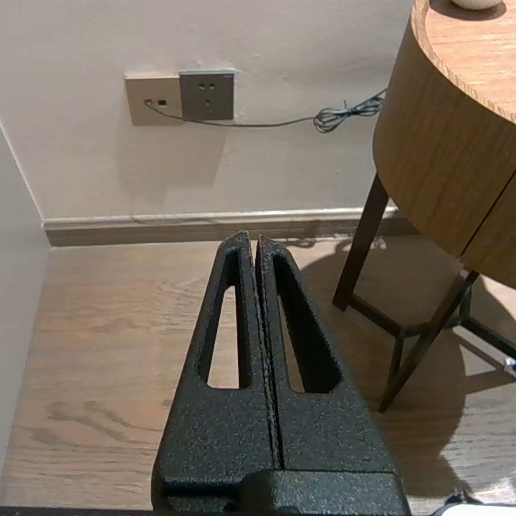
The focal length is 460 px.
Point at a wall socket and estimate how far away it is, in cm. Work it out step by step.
Position in the image: (193, 95)
Edges: (128, 103), (232, 93)
Span in the image = √((232 − 128)² + (103 − 93)²) = 104 px
True span ≈ 17.4 cm
Depth = focal length × true span / span in the image = 460 × 17.4 / 104 = 77.0 cm
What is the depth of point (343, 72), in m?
0.742
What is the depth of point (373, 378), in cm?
84.6
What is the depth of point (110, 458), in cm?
76.1
